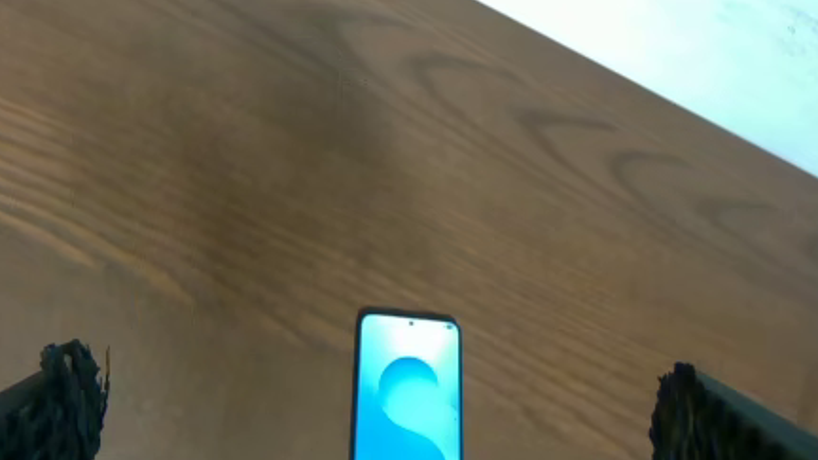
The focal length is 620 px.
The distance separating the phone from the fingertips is 32.5 cm.
